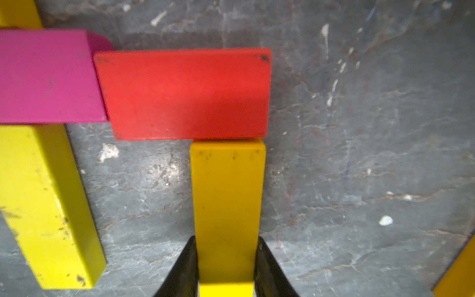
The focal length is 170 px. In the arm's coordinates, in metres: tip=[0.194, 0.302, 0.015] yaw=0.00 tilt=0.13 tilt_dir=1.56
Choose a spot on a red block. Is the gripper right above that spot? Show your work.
Red block: at (197, 94)
Where the gripper would land: (232, 243)
Error right in the image ≈ -0.013 m
Error up in the image ≈ 0.076 m
Image right, in the arm's axes = (cos(yaw), sin(yaw)) = (cos(0.00), sin(0.00)) = (1.000, 0.000)
Image up, in the arm's axes = (-sin(yaw), cos(yaw)) = (0.000, 1.000)
Move = error right × image right + error up × image up = -0.013 × (1.000, 0.000) + 0.076 × (0.000, 1.000) = (-0.013, 0.076) m
New position = tip + move = (0.194, 0.302) + (-0.013, 0.076) = (0.181, 0.378) m
Length of the move = √((-0.013)² + 0.076²) = 0.077 m
Lined up (within 0.02 m)? 0.077 ≥ 0.02, so no
